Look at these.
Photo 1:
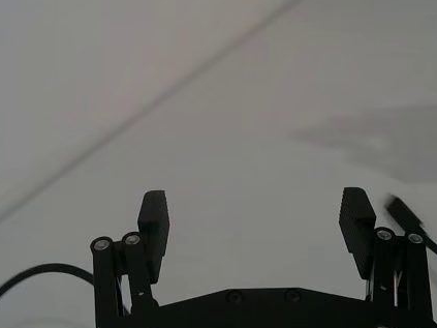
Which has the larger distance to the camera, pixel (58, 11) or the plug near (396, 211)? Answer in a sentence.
From the camera's viewpoint, the farther of pixel (58, 11) and the plug near (396, 211) is pixel (58, 11).
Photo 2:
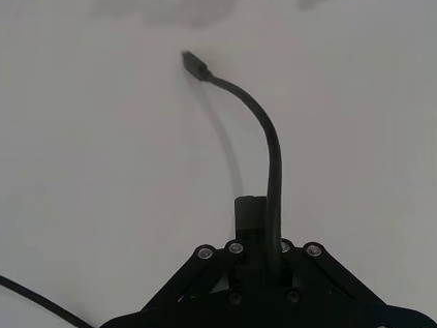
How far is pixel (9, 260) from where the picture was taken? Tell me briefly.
Looking through the camera, pixel (9, 260) is about 25.6 centimeters away.
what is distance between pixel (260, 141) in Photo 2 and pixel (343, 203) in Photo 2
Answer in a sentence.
The straight-line distance between pixel (260, 141) in Photo 2 and pixel (343, 203) in Photo 2 is 6.4 centimeters.
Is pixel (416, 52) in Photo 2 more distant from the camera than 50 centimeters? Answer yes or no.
no
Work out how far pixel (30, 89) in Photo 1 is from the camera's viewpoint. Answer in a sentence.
The photo places pixel (30, 89) in Photo 1 at a depth of 38.8 centimeters.
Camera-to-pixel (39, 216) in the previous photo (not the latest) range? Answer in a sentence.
The estimated depth of pixel (39, 216) in the previous photo (not the latest) from the camera is 38.0 centimeters.
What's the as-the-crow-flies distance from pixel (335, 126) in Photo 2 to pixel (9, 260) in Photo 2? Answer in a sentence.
Measured point to point, pixel (335, 126) in Photo 2 and pixel (9, 260) in Photo 2 are 21.8 centimeters apart.
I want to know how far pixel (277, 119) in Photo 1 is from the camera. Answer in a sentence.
The photo places pixel (277, 119) in Photo 1 at a depth of 41.6 centimeters.
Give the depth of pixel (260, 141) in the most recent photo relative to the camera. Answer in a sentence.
Along the camera's viewing axis, pixel (260, 141) in the most recent photo is 25.6 centimeters out.
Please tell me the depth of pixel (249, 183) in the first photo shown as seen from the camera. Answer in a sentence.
The distance from the camera to pixel (249, 183) in the first photo shown is 33.3 centimeters.
